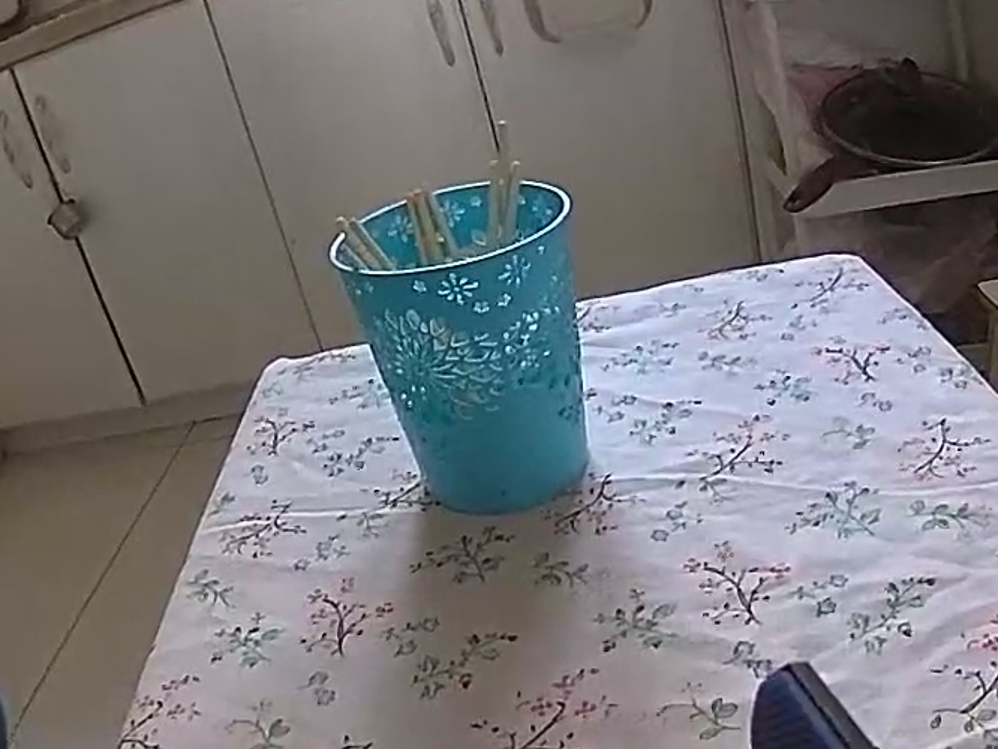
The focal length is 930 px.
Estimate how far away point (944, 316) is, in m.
1.103
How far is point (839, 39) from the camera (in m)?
1.080
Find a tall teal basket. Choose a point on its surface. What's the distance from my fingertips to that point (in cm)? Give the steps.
Where the fingertips would meet: pixel (392, 681), depth ~ 12.9 cm
Tall teal basket: pixel (475, 345), depth ~ 46.2 cm
Ahead = object depth - fingertip depth = 46.2 - 12.9 = 33.3 cm
Right of the fingertips ~ 4.5 cm
Down from the fingertips ~ -7.7 cm
Straight-line distance = sqrt(ahead**2 + right**2 + down**2) = sqrt(33.3**2 + 4.5**2 + (-7.7)**2) = 34.5 cm
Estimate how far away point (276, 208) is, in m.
1.444
